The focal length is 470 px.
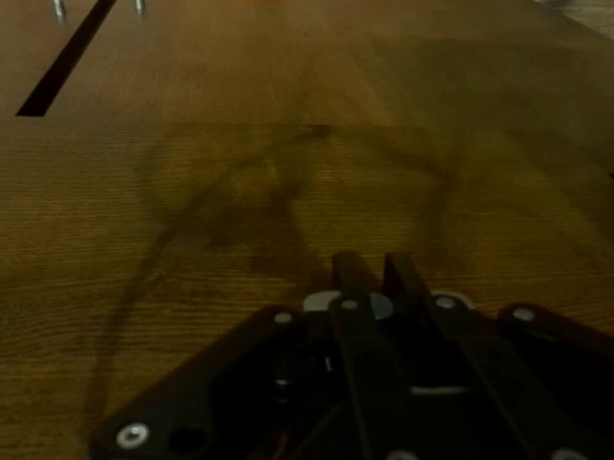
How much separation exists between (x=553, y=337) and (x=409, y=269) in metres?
0.050

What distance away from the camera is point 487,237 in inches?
8.49

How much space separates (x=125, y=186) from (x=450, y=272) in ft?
0.489

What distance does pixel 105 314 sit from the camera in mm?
159

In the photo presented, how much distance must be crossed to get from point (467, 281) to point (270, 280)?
0.080 metres

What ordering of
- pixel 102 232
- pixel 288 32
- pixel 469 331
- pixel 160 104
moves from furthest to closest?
pixel 288 32
pixel 160 104
pixel 102 232
pixel 469 331

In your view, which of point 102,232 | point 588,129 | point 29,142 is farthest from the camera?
point 588,129

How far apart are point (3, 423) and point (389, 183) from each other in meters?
0.186

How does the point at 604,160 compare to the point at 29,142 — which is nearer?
the point at 29,142

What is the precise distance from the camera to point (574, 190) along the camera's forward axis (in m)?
0.255

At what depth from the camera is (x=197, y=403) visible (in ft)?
0.296

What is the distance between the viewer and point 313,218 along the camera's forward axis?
0.212 metres

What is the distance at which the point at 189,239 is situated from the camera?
0.628 ft

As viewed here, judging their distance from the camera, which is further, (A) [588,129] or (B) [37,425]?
(A) [588,129]

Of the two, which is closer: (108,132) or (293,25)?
(108,132)

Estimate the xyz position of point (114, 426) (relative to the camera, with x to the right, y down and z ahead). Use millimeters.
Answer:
(-35, 36, 84)

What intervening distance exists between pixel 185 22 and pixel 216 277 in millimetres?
465

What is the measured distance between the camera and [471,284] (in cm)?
19.2

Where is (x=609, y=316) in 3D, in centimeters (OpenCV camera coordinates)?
(11.6, 3.4, 18.7)

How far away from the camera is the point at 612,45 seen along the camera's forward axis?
0.670m

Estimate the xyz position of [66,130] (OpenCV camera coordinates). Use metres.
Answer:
(-0.130, -0.054, 0.248)

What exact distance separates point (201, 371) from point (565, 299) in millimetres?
156

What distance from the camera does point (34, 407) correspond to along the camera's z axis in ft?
0.432
